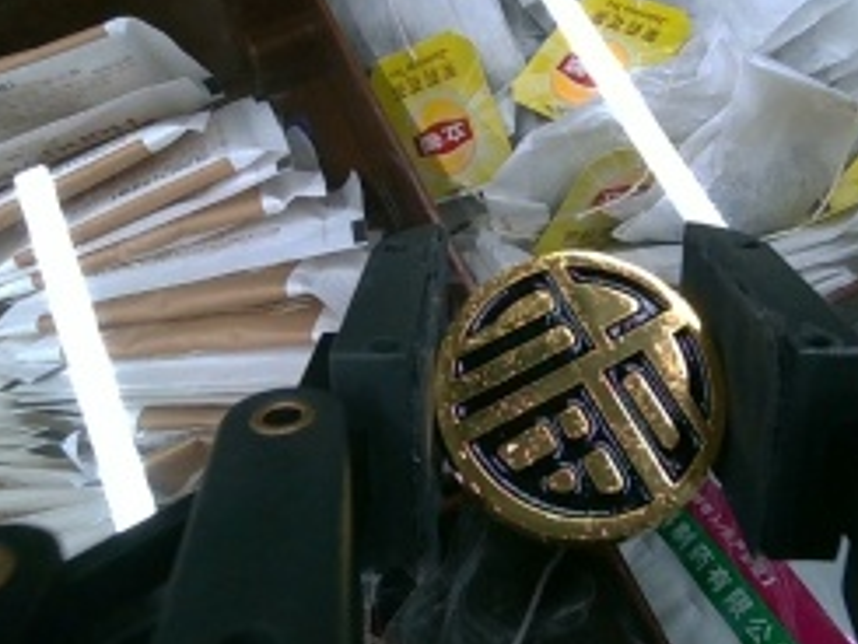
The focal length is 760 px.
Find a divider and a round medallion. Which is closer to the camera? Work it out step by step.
Divider: pixel (316, 5), depth ≈ 15.6 cm
Round medallion: pixel (576, 393), depth ≈ 8.1 cm
Compare the depths: 8.1 < 15.6
Answer: round medallion
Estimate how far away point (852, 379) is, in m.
0.070
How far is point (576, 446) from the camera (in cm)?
7.9
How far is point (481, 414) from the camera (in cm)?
8.0
